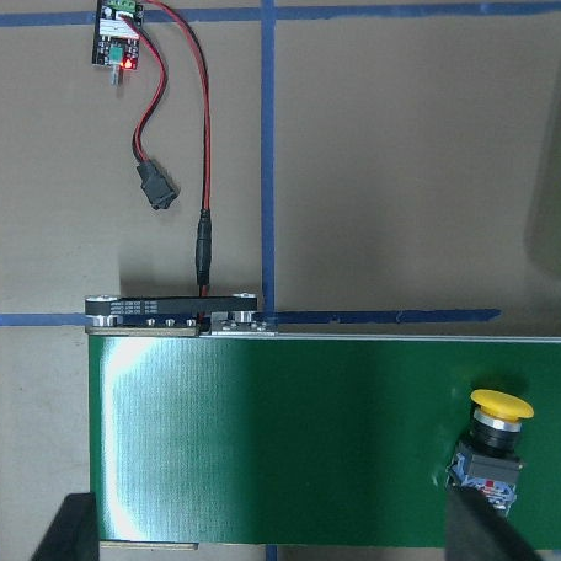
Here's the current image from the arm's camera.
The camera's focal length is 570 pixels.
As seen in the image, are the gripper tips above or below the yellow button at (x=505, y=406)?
below
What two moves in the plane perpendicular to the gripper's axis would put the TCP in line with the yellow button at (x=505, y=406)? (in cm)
right 17.1cm and down 3.8cm
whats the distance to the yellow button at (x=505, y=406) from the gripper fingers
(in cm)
approx. 27.5cm
